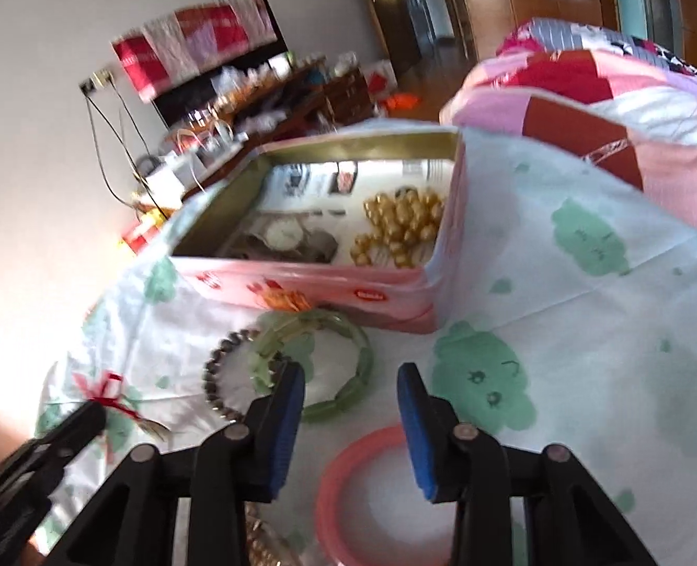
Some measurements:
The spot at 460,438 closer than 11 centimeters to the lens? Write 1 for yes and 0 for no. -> 1
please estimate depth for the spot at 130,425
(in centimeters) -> About 17.6 centimeters
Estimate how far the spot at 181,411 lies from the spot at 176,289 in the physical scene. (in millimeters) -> About 126 millimeters
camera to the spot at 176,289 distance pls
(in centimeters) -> About 26.3 centimeters
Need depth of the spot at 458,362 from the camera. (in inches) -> About 5.8 inches
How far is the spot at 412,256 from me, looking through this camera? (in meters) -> About 0.193 meters
